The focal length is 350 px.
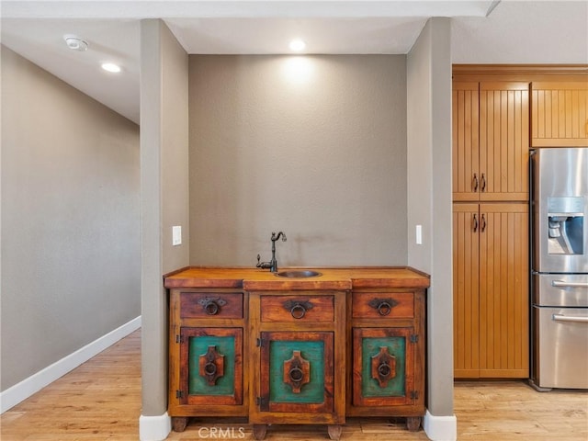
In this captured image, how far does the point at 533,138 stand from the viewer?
2.73 m

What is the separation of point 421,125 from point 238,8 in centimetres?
136

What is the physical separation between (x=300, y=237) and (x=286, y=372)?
96 cm

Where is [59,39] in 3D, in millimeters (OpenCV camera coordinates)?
(-1597, -1234, 2350)

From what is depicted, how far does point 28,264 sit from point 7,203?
48 centimetres

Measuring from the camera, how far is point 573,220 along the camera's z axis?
2.63m

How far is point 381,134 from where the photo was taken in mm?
2590

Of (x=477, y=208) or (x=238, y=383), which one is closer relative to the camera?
(x=238, y=383)

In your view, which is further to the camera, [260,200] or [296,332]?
[260,200]

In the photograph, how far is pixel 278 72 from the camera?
8.50 ft

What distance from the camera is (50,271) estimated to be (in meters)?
2.87

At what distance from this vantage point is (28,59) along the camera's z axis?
2.65 meters

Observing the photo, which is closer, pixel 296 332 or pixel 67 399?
pixel 296 332

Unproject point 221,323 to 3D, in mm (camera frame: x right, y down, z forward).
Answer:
(-442, 633, 2115)

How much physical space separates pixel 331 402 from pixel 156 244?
55.3 inches

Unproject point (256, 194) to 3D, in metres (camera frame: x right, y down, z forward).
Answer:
(-0.28, -0.20, 2.60)

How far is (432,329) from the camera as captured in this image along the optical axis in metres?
2.09

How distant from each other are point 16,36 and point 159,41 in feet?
3.62

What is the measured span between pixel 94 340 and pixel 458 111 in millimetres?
3925

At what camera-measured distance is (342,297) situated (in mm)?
2047

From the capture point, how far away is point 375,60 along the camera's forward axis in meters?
2.59
